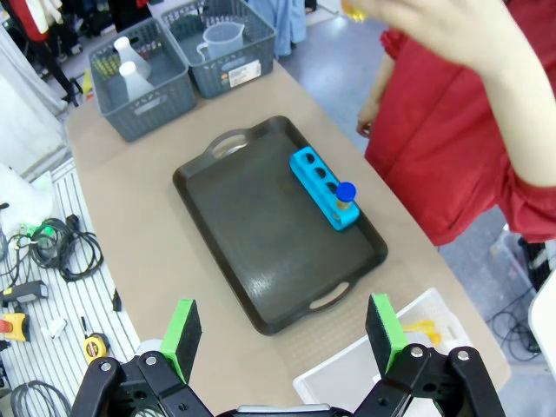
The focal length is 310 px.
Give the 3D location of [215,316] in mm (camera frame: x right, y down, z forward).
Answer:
(-118, 191, 559)

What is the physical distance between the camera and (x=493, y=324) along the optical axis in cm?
132.2

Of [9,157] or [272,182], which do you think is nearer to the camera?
[272,182]

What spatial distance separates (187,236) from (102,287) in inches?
12.73

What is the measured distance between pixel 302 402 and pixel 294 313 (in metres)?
0.17

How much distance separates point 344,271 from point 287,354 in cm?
18.6

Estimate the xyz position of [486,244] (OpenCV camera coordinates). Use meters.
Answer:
(1.144, 0.169, 1.477)

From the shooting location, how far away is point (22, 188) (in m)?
0.66

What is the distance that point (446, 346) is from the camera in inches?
19.42

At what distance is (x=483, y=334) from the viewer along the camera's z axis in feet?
1.69

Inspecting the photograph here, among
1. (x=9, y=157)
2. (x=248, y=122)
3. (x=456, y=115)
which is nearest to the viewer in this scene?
(x=456, y=115)

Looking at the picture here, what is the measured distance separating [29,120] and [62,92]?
0.70 m

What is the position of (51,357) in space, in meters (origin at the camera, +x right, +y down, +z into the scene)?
(-0.624, 0.395, 0.643)

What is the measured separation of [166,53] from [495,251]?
70.07 inches

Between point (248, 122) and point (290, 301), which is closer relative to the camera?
point (290, 301)

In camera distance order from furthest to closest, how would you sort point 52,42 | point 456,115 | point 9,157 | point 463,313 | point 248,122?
point 52,42, point 9,157, point 248,122, point 463,313, point 456,115

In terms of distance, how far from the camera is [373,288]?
567mm

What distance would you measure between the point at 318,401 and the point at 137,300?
39.6cm

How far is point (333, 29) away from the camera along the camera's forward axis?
2.12 metres

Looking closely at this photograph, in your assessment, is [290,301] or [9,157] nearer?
[290,301]

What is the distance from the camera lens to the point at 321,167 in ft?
1.95

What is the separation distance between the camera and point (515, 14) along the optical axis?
29.2cm

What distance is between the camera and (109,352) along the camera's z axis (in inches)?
25.85
